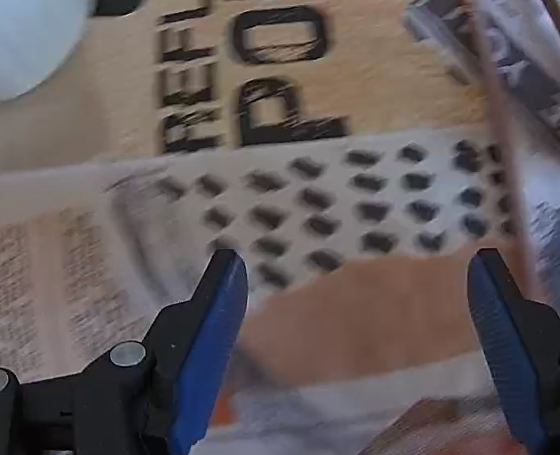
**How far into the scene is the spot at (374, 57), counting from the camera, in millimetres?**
I'd say 180 millimetres.

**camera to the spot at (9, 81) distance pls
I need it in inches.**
6.5 inches from the camera.

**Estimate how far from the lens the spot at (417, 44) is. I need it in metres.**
It's 0.181 metres away.

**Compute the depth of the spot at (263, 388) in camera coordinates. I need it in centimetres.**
16.0 centimetres from the camera.

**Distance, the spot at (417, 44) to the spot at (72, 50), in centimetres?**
The distance is about 14.4 centimetres.

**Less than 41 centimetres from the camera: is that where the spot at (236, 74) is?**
Yes.

